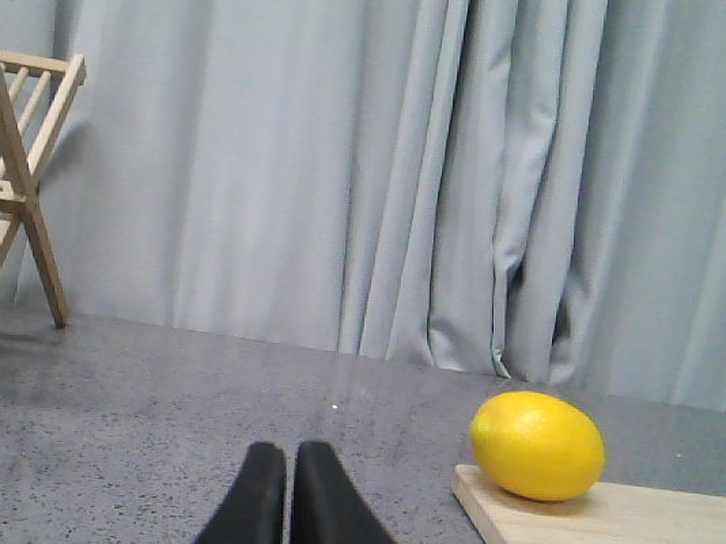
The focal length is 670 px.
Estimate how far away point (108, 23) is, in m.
0.703
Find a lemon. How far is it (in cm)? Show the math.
Pixel: (537, 445)
Edges: (473, 446), (604, 446)
Size in the image = 604 - 473 = 131 px
True size ≈ 7.6 cm
Depth = focal length · true size / size in the image = 670 · 7.6 / 131 = 38.9 cm
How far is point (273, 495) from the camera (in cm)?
9.5
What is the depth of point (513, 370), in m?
0.797
